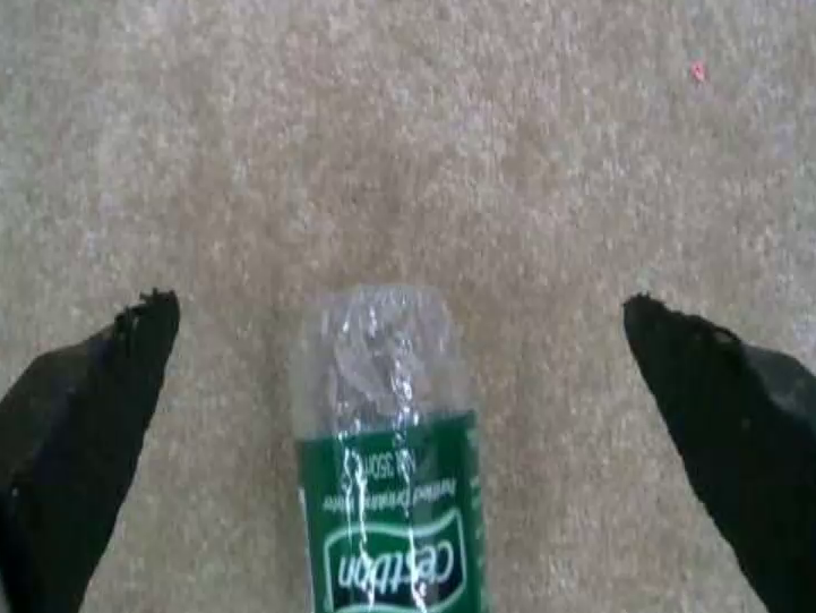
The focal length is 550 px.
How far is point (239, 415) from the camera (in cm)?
22.3
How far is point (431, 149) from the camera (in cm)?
24.6
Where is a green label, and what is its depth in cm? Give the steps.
Pixel: (394, 504)
Opposite edges: (309, 553), (484, 539)
Size in pixels = √((484 − 309)² + (553 − 539)²) = 176 px
Physical size ≈ 5.4 cm
Depth = focal length × physical size / size in pixels = 550 × 5.4 / 176 = 16.9 cm
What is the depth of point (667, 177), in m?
0.252
